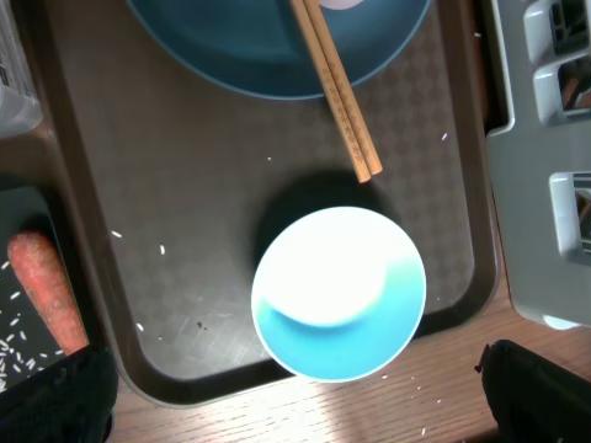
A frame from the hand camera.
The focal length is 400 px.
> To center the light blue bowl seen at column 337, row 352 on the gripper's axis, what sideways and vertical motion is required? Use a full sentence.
To center the light blue bowl seen at column 337, row 352 on the tool axis, the gripper moves 3.1cm to the right and 14.3cm down.
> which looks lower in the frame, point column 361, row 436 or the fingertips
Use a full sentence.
In the frame, point column 361, row 436 appears lower than the fingertips.
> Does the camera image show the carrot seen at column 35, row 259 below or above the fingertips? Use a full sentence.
In the camera image, the carrot seen at column 35, row 259 is above the fingertips.
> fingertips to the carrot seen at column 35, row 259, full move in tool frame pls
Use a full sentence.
The TCP reaches the carrot seen at column 35, row 259 after a tool-frame translation of 16.2cm to the left, 5.7cm down and 14.1cm forward.
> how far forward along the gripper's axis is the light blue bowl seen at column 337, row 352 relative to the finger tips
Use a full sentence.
In the pointing direction, the distance still to close between the jaws and the light blue bowl seen at column 337, row 352 is 15.1cm.
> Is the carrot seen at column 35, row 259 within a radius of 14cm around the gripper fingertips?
No
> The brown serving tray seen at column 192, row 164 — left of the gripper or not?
Yes
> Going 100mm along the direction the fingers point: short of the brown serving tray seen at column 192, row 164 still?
Yes
